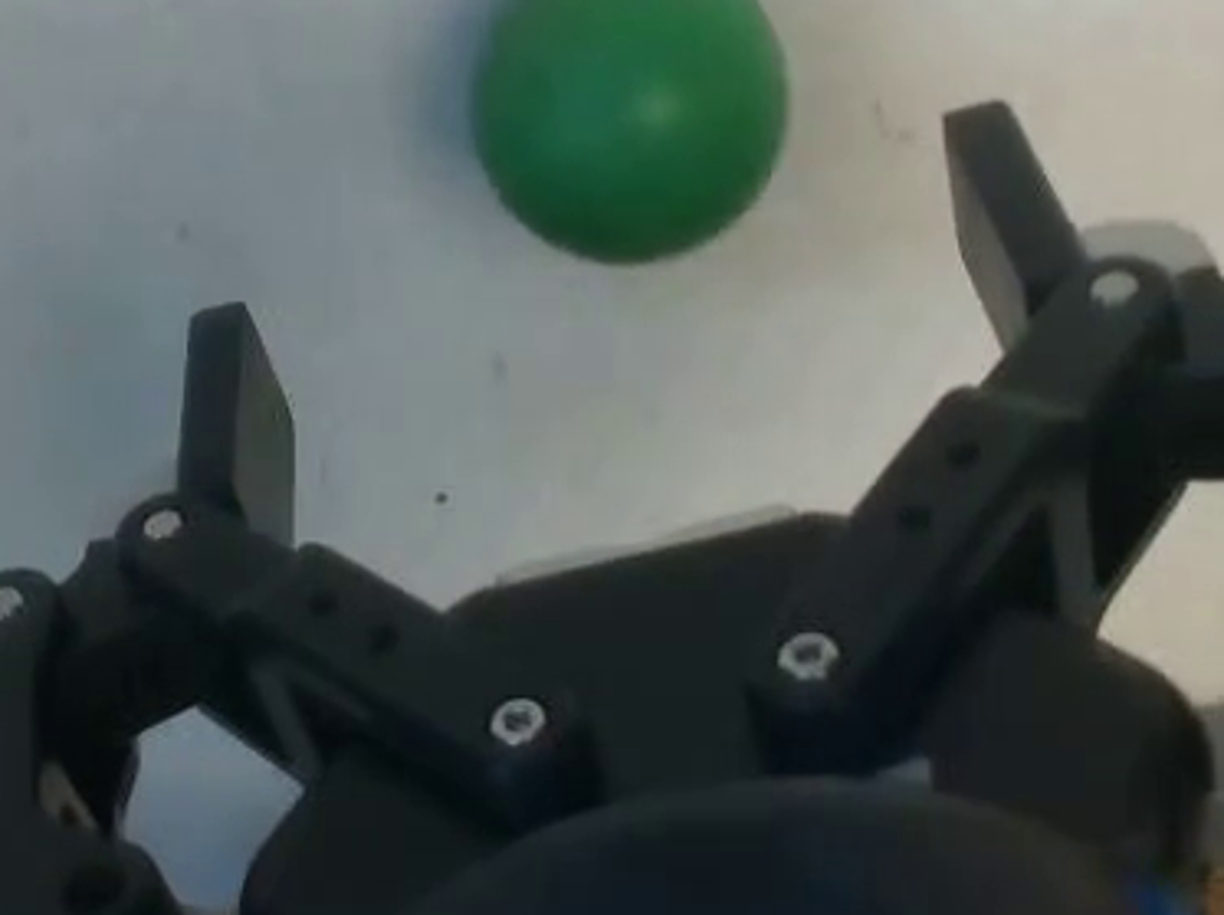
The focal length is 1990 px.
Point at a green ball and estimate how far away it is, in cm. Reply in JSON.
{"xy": [631, 77], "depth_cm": 25.1}
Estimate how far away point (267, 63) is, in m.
0.292
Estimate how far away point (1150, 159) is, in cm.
30.1
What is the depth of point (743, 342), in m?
0.325
